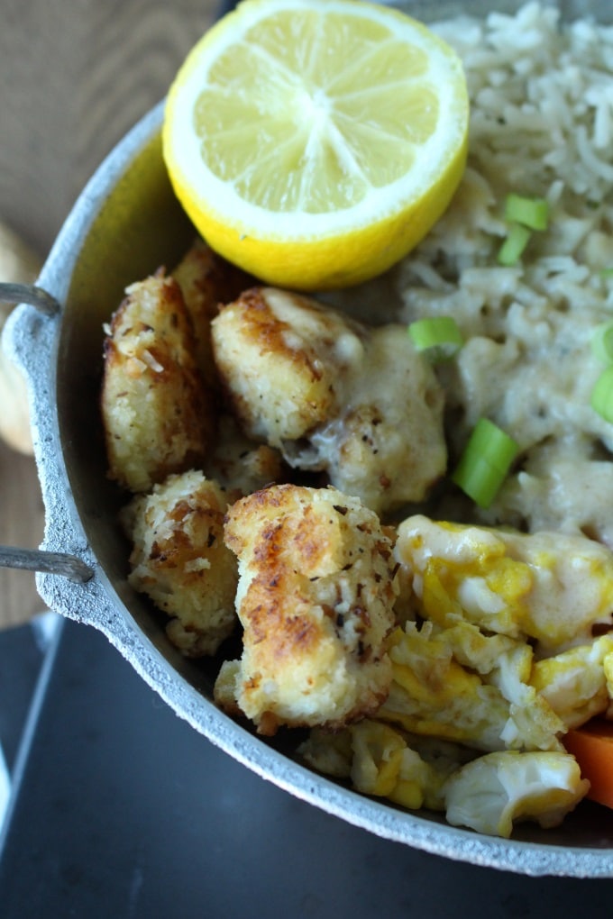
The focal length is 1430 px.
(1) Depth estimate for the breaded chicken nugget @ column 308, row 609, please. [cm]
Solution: 25.2 cm
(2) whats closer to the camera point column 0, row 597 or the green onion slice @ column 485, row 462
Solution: The green onion slice @ column 485, row 462
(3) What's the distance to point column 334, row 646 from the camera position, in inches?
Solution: 9.8 in
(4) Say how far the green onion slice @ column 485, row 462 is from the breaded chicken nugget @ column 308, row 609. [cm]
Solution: 6.9 cm
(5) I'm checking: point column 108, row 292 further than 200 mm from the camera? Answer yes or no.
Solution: Yes
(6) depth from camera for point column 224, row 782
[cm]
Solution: 31.4 cm
